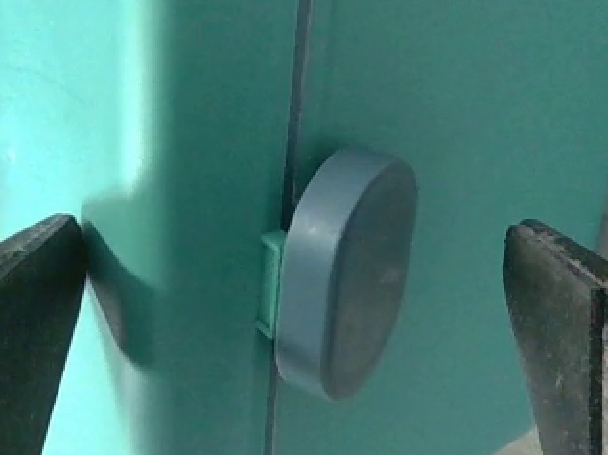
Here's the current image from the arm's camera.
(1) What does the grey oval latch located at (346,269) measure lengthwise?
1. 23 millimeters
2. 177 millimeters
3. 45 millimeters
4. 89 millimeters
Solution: 3. 45 millimeters
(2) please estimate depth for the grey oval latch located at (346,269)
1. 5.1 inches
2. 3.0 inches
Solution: 1. 5.1 inches
